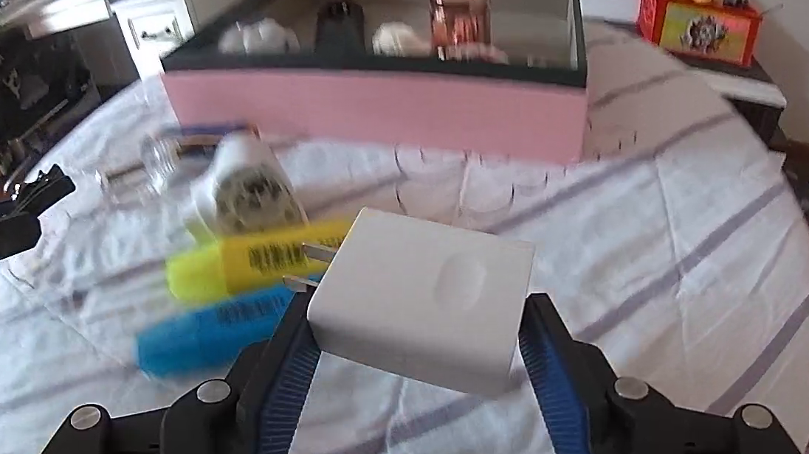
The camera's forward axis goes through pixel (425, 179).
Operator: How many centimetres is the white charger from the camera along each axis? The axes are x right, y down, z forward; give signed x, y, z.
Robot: (0.2, 2.6, 10.4)
